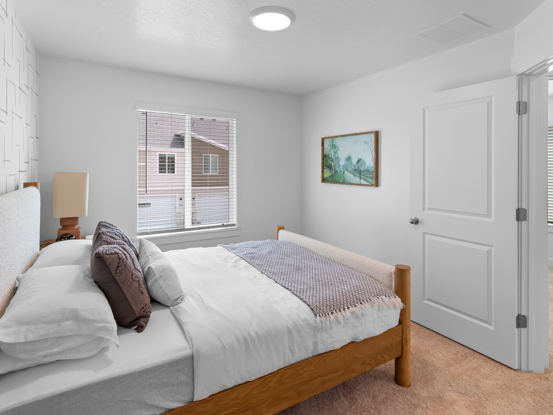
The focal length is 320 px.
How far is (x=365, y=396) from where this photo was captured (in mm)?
1956

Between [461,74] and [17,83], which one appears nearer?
[17,83]

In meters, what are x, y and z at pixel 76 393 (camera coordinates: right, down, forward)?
(-0.71, 0.66, 1.11)

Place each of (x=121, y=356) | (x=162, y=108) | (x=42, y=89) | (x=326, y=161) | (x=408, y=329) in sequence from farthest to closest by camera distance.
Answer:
(x=326, y=161), (x=162, y=108), (x=42, y=89), (x=408, y=329), (x=121, y=356)

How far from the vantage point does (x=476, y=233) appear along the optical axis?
2.45 meters

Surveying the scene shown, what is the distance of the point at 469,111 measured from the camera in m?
2.47

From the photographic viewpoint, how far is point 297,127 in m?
4.62

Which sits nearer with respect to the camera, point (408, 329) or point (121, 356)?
point (121, 356)

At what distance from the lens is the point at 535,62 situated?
204 centimetres

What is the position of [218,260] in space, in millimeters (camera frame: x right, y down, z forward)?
(-465, 424, 2536)

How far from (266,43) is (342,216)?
222 centimetres

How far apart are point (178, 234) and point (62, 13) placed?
230 centimetres

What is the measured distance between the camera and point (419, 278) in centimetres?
289

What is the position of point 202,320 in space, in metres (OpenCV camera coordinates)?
(-0.35, 0.54, 1.52)

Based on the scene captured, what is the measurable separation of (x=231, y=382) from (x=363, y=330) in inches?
31.2

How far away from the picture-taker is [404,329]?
2004 mm

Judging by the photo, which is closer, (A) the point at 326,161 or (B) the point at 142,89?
(B) the point at 142,89

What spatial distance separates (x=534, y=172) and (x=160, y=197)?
137 inches

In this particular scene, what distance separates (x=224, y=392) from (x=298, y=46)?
2652 mm

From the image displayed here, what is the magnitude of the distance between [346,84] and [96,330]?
3679 mm

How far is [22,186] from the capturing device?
236cm

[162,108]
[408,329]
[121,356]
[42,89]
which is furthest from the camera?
[162,108]

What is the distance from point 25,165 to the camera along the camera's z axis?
245 centimetres
